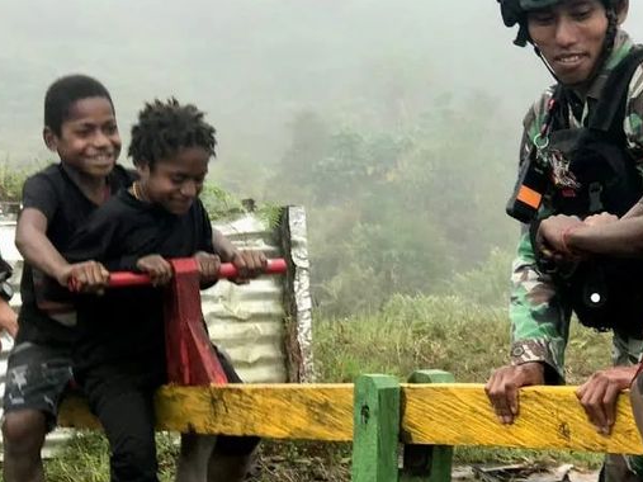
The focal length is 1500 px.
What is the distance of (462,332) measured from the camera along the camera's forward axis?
35.6ft

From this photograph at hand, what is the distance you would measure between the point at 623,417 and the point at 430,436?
669mm

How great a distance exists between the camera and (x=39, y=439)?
190 inches

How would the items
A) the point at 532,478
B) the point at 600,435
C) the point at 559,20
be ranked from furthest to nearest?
the point at 532,478 → the point at 559,20 → the point at 600,435

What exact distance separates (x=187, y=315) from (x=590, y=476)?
4.24 metres

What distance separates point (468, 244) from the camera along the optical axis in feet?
86.8

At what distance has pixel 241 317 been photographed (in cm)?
906

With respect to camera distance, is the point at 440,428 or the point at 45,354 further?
the point at 45,354

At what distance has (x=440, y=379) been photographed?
3892 mm

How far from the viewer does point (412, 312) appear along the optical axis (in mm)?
11716

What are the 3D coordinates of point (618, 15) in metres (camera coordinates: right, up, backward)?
(0.75, 0.57, -3.77)

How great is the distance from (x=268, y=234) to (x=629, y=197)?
5535 millimetres

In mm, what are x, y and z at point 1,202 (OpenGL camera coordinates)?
(-1842, 223, -8708)

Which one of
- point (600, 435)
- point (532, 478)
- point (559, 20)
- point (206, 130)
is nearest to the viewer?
point (600, 435)

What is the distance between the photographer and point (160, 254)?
4.78 m

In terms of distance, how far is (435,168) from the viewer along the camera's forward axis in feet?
92.9

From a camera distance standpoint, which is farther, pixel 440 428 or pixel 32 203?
pixel 32 203

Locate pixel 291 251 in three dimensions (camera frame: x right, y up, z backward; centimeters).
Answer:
(-18, -6, -906)

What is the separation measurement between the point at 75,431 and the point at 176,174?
387 centimetres

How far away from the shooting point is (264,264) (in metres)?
4.65

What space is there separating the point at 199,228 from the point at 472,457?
4.00 m

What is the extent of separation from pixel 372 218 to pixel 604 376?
2266 centimetres

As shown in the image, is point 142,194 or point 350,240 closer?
point 142,194
